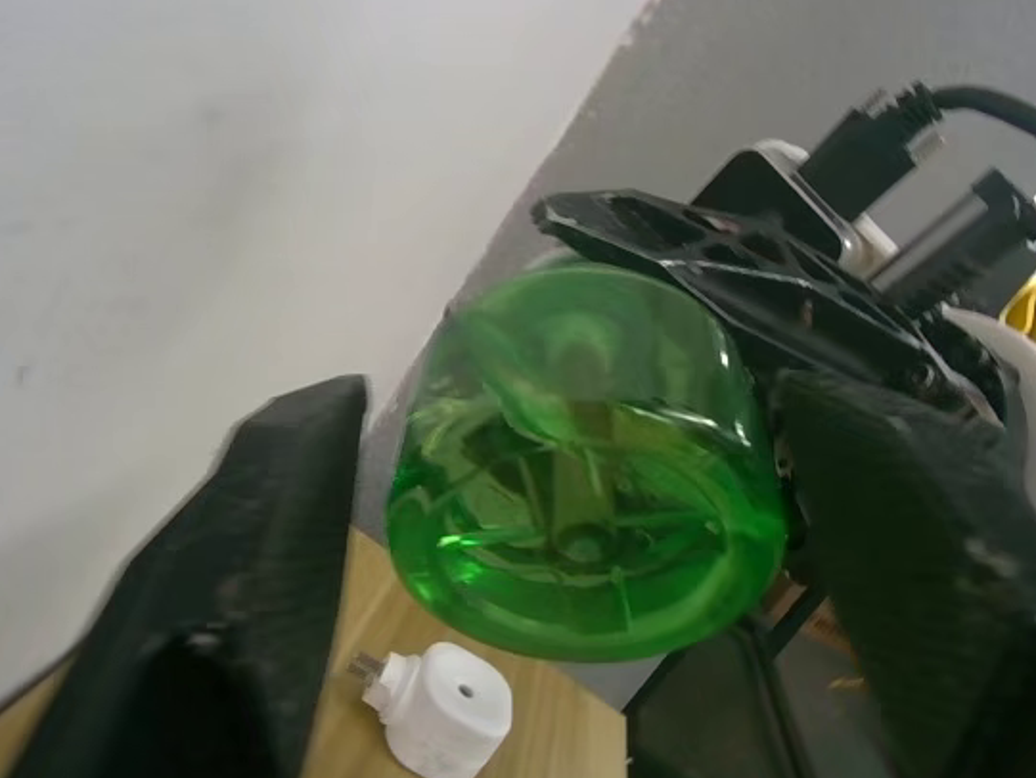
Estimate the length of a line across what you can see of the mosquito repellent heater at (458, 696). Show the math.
True span ~ 6.6 cm
Edges: (385, 735), (499, 676)
Apparent span = sqrt((499 - 385)**2 + (735 - 676)**2) = 128 px
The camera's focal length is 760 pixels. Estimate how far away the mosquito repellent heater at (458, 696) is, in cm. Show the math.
Distance from the camera = focal length * true span / apparent span = 760 * 6.6 / 128 = 39.2 cm
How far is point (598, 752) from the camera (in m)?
0.460
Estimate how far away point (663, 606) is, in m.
0.091
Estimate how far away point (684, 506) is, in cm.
8.8
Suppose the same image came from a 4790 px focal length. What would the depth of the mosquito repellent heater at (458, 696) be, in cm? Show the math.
Distance from the camera = focal length * true span / apparent span = 4790 * 6.6 / 128 = 247.0 cm
